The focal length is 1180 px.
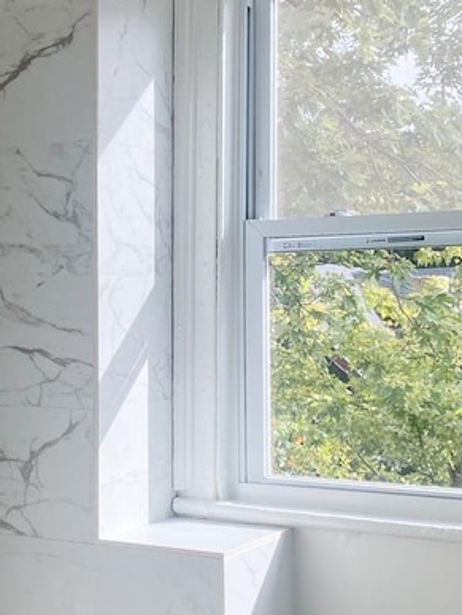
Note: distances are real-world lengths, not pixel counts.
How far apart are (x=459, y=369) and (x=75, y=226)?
934 millimetres

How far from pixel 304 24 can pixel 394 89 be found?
1.00 ft

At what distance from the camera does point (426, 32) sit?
2777 mm

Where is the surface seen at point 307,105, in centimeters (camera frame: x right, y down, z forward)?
(18, -49, 291)

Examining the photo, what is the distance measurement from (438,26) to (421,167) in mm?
323

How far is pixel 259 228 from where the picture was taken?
2937mm

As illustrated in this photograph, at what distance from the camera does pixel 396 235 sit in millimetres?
2786

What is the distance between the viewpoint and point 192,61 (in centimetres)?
294

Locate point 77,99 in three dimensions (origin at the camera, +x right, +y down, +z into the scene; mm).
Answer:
(-351, -472, 2690)

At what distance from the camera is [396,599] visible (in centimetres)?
271

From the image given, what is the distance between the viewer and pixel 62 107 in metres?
2.71

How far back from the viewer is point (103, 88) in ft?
8.84

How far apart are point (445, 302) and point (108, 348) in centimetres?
78

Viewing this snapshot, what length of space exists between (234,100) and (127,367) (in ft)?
2.36

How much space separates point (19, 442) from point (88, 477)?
0.20m

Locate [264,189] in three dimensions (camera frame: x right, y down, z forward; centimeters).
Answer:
(8, -29, 296)

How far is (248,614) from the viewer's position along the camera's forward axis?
2.60m

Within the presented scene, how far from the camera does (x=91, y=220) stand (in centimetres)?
267
